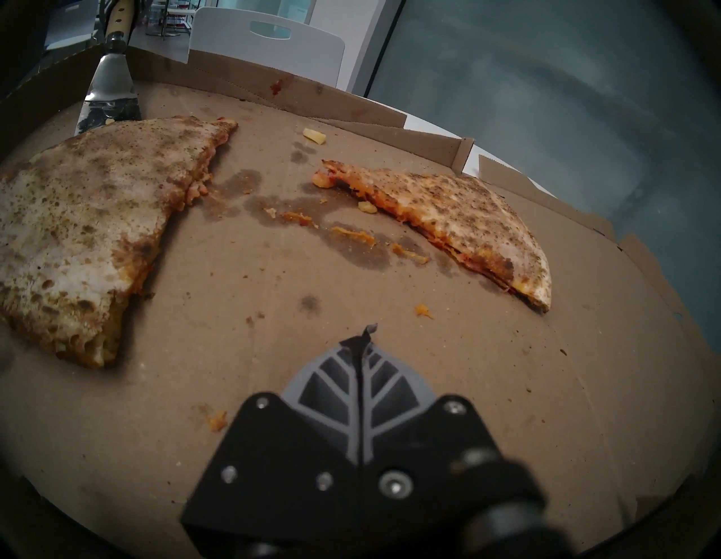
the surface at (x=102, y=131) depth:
13.6 cm
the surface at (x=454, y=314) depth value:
15.8 cm
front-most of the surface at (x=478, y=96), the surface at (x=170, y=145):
The surface at (x=170, y=145)
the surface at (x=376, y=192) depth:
20.0 cm
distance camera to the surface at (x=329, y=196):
19.5 cm
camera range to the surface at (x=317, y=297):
13.2 cm
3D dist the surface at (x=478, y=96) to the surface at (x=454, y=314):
78.8 cm
